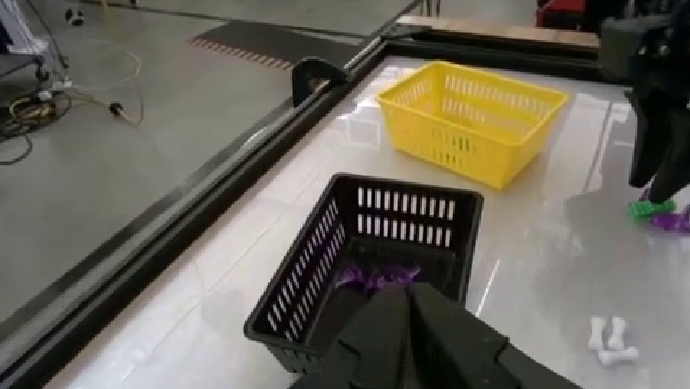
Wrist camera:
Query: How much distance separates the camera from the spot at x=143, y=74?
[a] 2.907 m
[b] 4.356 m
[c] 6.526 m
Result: [a]
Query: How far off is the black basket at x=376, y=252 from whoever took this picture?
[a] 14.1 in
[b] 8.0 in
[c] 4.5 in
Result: [a]
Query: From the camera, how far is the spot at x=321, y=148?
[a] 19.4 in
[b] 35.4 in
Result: [a]
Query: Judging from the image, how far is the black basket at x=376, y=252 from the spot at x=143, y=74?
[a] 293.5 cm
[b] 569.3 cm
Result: [a]
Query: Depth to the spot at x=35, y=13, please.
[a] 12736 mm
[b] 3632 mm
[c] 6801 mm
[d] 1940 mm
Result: [b]
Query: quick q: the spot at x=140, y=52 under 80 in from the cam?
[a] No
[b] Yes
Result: [a]
